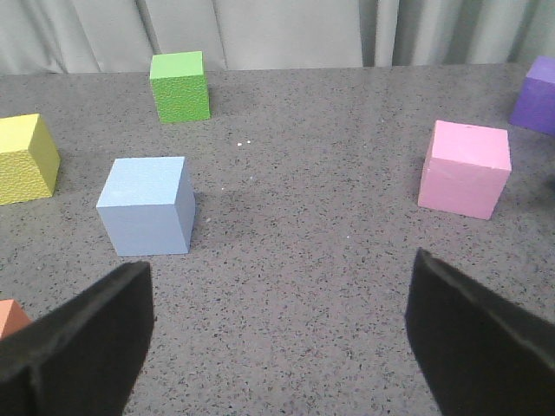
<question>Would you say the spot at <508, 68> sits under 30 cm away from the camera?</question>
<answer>No.</answer>
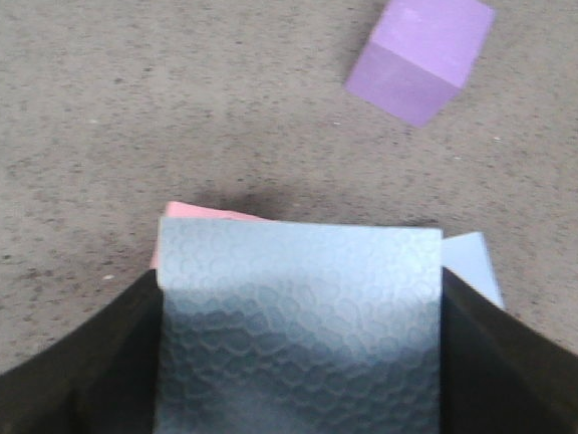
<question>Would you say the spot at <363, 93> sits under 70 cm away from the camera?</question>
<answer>Yes.</answer>
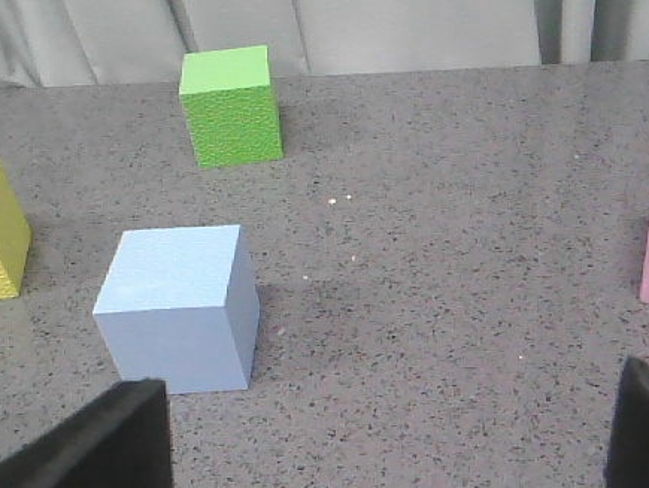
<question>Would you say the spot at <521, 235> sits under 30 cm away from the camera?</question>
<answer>No.</answer>
